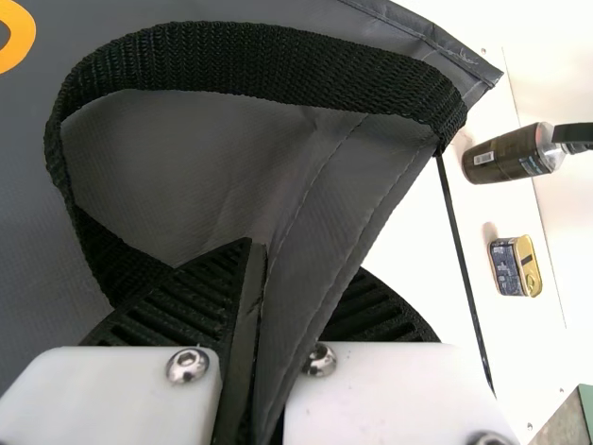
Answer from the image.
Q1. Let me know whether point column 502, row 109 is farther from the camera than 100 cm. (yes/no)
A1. No.

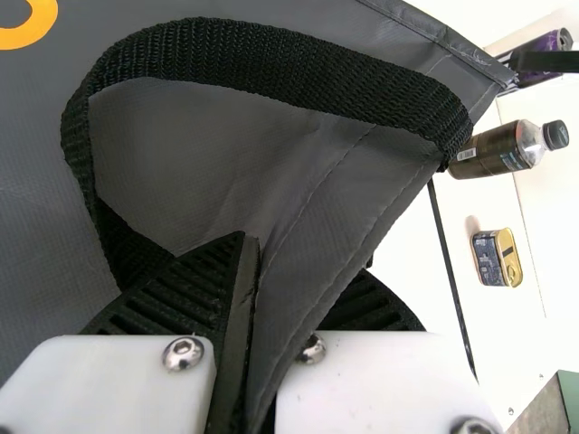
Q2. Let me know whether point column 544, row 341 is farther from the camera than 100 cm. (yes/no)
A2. No.

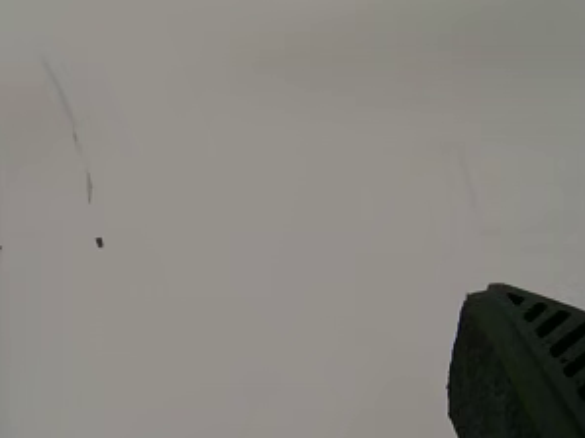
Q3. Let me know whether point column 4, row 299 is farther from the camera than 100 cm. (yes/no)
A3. No.

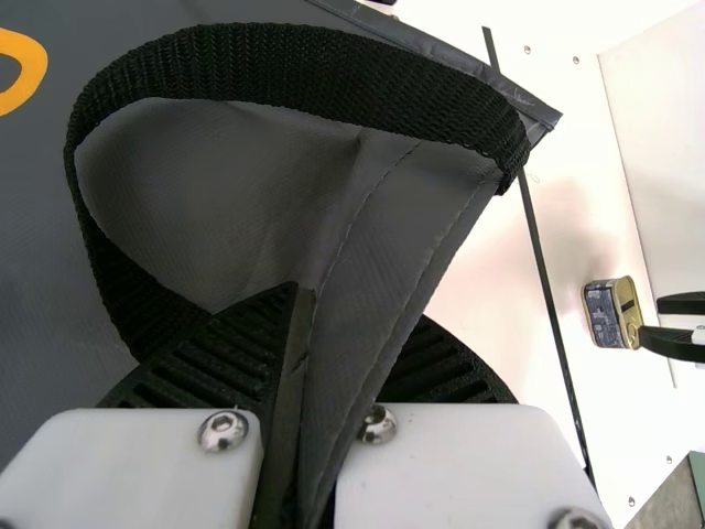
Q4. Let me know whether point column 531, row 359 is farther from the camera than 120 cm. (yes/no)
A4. No.

